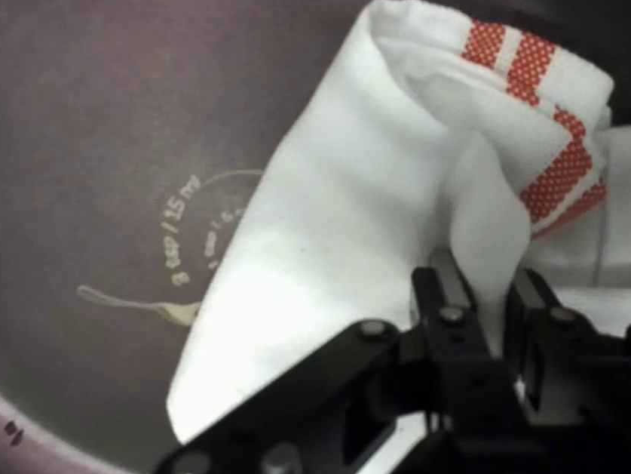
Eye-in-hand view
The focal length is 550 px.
> Nearer to camera: the red-striped white towel @ column 354, row 207, or point column 477, row 394?
point column 477, row 394
> Nearer to camera: point column 56, row 99, or point column 68, row 409?
point column 56, row 99
> Nearer to camera: point column 187, row 291, or point column 96, row 24?
point column 96, row 24
> Nearer to camera: point column 30, row 300, or point column 343, row 362?
point column 343, row 362
